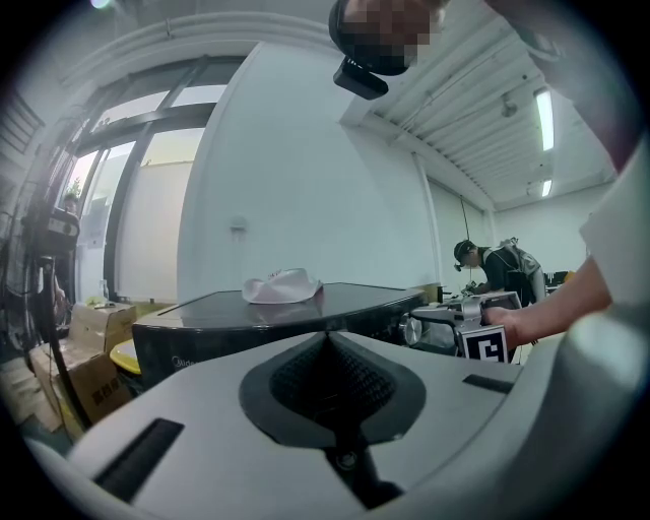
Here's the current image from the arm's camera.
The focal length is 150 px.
When the white cloth at pixel (282, 286) and the dial at pixel (412, 328) are compared by distance to the camera, the closer is the dial.
From the look of it, the point at (432, 317) is 22cm from the camera.
The z-distance from the camera to the point at (344, 159) is 130cm.
From the look of it, the point at (437, 235) is 172cm from the camera.
From the look of it, the point at (427, 220) is 170cm from the camera.
In the comparison between the point at (441, 233) and the point at (245, 265), the closer to the camera is the point at (245, 265).
From where the picture was taken, the point at (271, 188) is about 102cm away.
